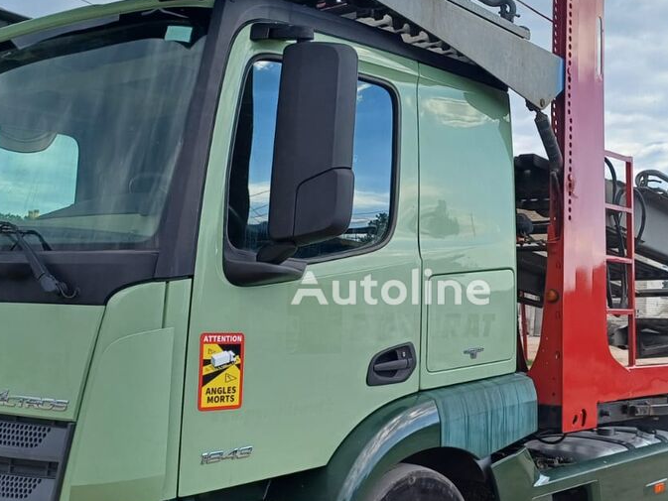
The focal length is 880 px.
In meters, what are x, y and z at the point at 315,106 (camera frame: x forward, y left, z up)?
(2.78, 0.06, 0.45)

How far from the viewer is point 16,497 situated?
2676mm

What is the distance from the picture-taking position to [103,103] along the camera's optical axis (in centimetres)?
307

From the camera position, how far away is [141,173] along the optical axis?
289 centimetres

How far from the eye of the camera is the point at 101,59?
3138 mm

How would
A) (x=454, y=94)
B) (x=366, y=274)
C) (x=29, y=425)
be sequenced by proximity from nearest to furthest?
(x=29, y=425), (x=366, y=274), (x=454, y=94)

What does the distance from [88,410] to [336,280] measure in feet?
3.37

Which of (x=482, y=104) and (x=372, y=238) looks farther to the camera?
(x=482, y=104)

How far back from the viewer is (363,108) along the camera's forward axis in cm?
350

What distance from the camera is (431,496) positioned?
3.51 meters

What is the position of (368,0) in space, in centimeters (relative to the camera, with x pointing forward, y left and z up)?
(342, -14, 96)

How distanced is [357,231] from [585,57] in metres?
2.15

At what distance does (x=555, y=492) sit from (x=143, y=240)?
2.40m

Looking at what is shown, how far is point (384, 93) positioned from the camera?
3.61 meters

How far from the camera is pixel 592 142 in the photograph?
473cm

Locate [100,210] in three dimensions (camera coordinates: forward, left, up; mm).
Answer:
(2908, 754, 127)

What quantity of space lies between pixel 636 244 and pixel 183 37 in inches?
155

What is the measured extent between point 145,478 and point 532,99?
8.91ft

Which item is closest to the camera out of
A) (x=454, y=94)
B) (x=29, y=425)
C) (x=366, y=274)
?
(x=29, y=425)

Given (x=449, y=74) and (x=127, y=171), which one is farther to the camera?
(x=449, y=74)

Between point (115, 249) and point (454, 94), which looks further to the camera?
point (454, 94)

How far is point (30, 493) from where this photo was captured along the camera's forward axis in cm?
265

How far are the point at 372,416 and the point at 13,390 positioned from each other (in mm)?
1295
